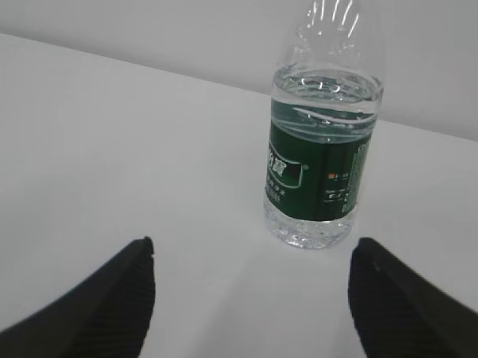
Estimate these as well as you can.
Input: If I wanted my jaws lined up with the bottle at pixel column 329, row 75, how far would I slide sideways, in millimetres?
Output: The lateral move that lines the hand up with the bottle at pixel column 329, row 75 is 42 millimetres to the right.
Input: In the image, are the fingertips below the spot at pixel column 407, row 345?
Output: No.
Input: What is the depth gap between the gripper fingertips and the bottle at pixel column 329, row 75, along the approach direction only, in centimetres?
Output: To be level with the bottle at pixel column 329, row 75, the gripper must still advance 9.6 centimetres.
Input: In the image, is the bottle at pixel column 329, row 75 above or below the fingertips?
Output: In the image, the bottle at pixel column 329, row 75 is above the fingertips.
